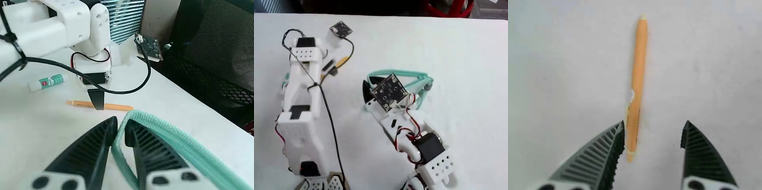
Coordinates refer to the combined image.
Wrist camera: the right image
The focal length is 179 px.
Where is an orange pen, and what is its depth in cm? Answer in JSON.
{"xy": [637, 75], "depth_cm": 17.2}
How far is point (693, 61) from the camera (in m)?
0.17
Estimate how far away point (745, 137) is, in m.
0.17
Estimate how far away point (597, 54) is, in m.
0.19
